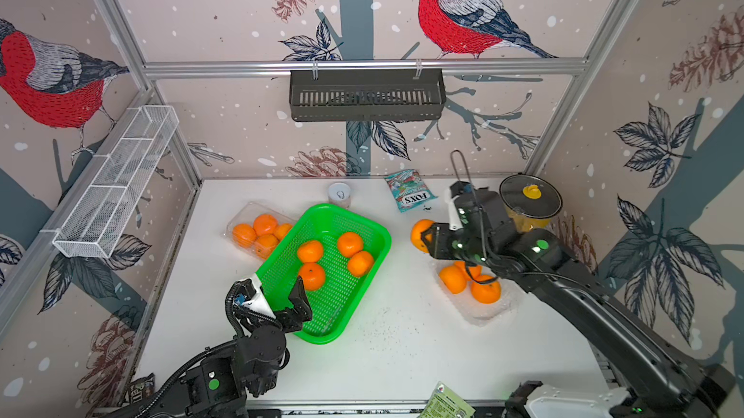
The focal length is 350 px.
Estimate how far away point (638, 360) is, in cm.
40.6
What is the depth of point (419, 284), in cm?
97.1
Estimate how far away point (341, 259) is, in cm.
101.6
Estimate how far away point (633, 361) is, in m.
0.411
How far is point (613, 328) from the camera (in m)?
0.426
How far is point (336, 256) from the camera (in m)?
1.025
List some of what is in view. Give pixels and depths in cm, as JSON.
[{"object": "green snack packet", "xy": [446, 410], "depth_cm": 76.2}]
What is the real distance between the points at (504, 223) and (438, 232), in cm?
13.2
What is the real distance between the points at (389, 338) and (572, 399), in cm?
40.9
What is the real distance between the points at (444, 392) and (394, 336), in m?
0.163
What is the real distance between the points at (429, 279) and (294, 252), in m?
0.387
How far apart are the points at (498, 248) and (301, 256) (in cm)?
58.3
